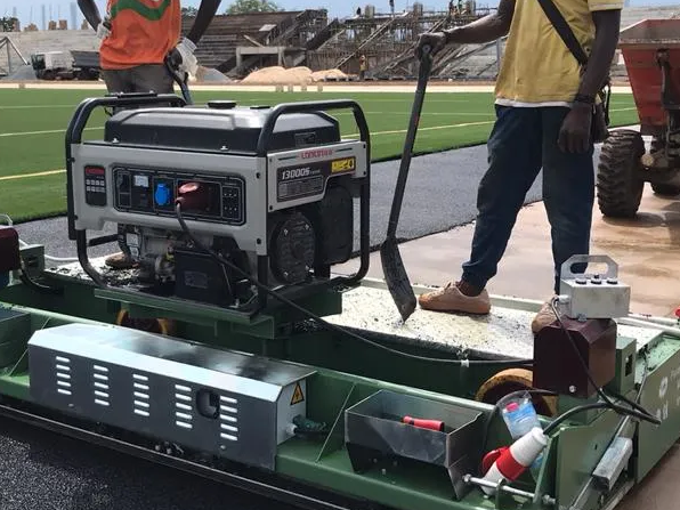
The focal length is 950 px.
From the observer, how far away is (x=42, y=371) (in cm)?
350

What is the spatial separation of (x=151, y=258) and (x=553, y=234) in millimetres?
1712

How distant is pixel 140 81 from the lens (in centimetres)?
492

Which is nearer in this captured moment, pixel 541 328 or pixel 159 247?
pixel 541 328

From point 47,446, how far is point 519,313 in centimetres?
206

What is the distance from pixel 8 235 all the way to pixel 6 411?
0.85 m

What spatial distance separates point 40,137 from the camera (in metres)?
15.0

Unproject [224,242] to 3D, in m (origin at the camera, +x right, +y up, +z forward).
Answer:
(-0.43, 0.05, 3.53)

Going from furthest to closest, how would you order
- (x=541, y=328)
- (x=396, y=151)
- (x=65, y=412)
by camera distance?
(x=396, y=151) → (x=65, y=412) → (x=541, y=328)

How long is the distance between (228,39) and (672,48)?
54.3 m

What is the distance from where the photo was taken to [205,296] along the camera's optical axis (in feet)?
11.6

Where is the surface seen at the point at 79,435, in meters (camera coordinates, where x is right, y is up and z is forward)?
(-0.99, -0.68, 3.57)

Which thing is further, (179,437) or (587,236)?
(587,236)

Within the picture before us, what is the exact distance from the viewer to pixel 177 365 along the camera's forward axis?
326cm

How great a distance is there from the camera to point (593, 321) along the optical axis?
2928 millimetres

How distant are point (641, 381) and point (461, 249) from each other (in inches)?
151

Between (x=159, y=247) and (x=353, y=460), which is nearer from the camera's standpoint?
(x=353, y=460)

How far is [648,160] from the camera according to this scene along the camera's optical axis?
841 cm

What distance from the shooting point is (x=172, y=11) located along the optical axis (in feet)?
16.3

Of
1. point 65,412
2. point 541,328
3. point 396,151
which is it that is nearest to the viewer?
point 541,328

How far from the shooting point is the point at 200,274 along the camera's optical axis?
3.52 metres

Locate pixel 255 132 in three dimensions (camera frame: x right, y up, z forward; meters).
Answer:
(-0.30, 0.43, 3.32)

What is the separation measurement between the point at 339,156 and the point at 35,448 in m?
1.60
